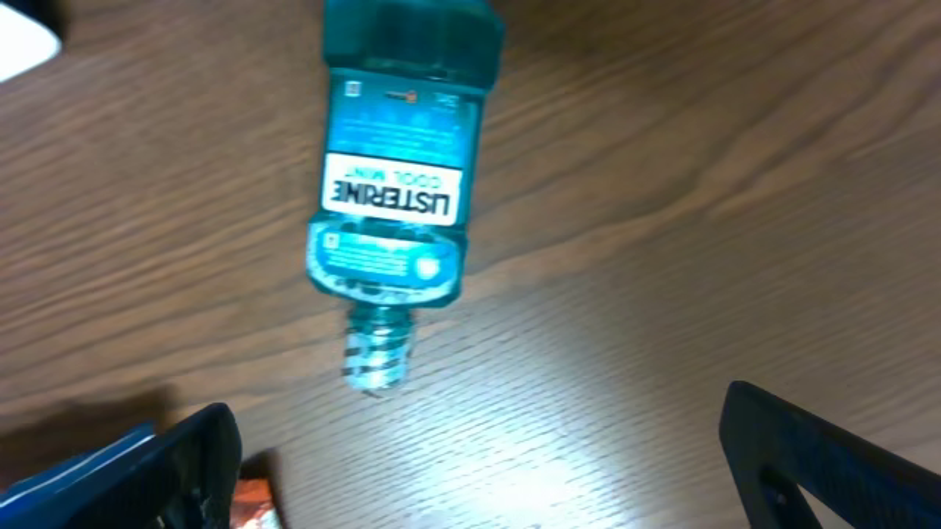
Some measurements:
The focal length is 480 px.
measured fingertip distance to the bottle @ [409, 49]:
16 centimetres
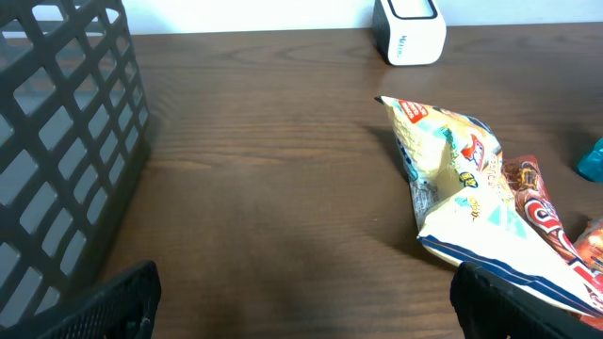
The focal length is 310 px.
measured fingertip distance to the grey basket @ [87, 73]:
19 centimetres
